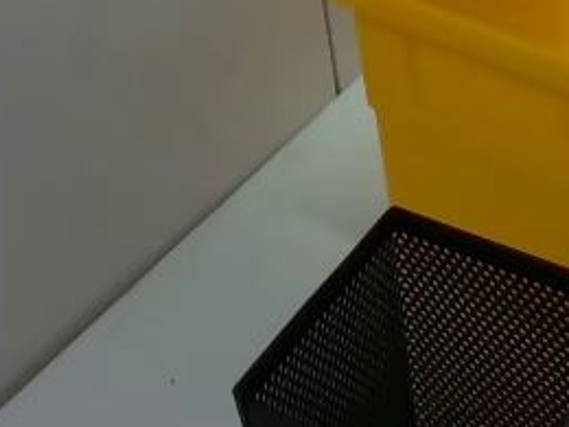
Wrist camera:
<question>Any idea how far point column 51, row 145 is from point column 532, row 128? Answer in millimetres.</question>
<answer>158</answer>
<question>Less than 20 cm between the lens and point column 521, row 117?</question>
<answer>nope</answer>
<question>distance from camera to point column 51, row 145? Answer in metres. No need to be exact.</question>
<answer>0.44</answer>
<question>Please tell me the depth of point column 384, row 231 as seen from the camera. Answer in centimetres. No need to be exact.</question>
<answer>35</answer>
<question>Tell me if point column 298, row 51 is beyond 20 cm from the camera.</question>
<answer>yep</answer>
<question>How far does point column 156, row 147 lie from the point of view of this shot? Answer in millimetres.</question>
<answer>487</answer>
